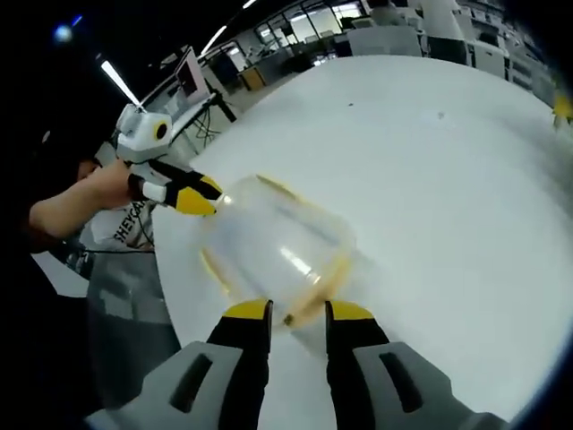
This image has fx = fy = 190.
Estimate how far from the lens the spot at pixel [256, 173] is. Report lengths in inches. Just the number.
14.6
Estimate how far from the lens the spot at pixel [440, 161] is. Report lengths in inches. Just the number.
8.0
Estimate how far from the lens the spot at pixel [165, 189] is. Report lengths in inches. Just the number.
7.3
